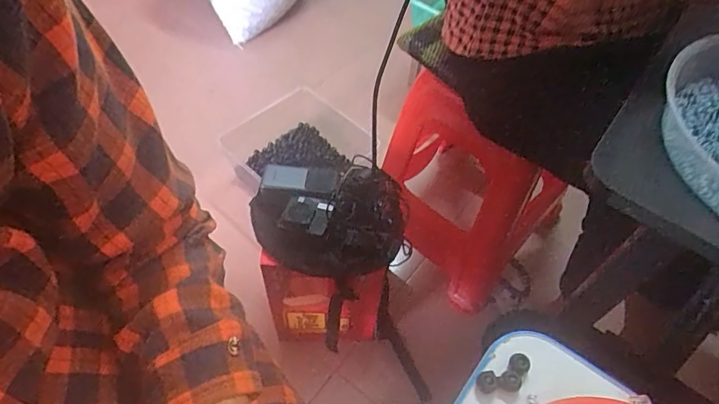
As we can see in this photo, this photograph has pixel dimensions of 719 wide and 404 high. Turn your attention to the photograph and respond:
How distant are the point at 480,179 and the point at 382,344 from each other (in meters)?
0.53

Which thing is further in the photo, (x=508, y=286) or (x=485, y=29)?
(x=508, y=286)

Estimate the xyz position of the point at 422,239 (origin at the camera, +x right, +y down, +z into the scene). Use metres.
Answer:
(0.144, 0.085, 1.095)

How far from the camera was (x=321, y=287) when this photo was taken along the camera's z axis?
81.3cm

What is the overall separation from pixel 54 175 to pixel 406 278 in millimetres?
975

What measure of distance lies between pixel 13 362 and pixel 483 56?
0.69 meters

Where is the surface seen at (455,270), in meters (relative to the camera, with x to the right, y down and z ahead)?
(0.217, 0.155, 1.091)

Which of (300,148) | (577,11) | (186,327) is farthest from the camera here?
(300,148)

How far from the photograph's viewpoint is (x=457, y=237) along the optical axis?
1053 millimetres

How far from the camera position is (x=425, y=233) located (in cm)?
108.6

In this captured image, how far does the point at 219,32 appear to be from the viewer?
1.65m

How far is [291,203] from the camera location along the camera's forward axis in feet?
2.64

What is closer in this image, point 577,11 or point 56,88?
point 56,88

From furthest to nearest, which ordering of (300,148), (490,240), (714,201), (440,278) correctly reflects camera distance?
(300,148), (440,278), (490,240), (714,201)

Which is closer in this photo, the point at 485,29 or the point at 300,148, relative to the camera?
the point at 485,29

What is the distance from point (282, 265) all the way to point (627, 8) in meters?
0.65

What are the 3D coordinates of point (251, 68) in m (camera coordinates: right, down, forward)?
(-0.356, -0.440, 1.589)

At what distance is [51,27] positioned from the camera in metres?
0.21

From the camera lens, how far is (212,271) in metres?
0.36

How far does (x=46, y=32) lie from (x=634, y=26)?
0.76 m

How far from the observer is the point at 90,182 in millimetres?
252

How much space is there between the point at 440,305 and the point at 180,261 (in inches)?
33.32

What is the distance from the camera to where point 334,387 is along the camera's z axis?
3.308 ft
